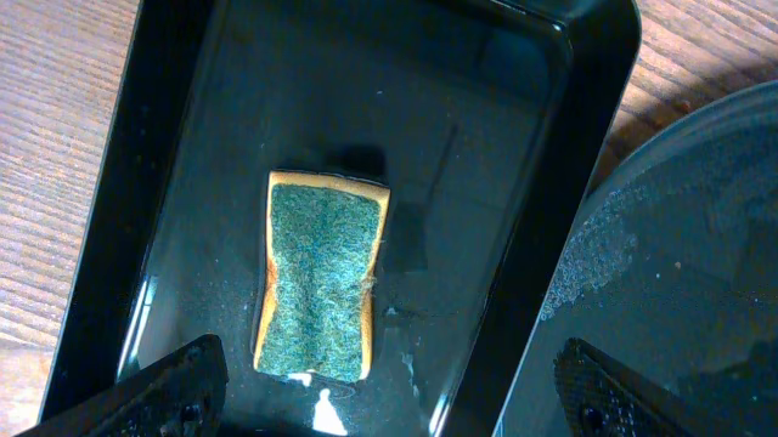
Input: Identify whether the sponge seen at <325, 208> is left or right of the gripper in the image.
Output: Left.
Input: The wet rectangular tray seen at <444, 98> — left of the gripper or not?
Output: No.
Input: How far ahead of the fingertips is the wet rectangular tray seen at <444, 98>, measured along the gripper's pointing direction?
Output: About 13.1 cm.
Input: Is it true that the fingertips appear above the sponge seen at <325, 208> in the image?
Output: No.
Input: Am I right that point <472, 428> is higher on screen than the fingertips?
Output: No.
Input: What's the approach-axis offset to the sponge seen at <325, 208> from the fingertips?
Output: About 8.4 cm.
